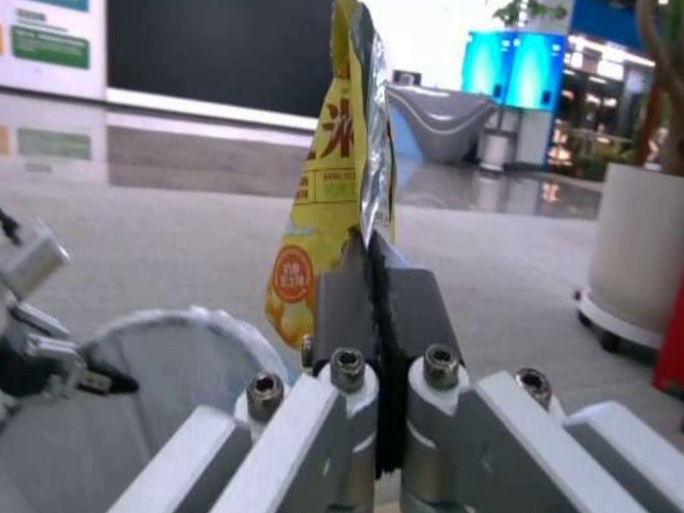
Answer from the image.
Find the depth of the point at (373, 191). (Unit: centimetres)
12.2 centimetres
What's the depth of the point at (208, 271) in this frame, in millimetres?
1399 millimetres
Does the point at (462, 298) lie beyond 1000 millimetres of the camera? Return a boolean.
True
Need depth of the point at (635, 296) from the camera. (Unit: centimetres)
139.3 centimetres
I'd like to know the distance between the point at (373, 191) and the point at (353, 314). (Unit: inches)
1.4 inches
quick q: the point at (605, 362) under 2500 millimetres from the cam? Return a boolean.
True
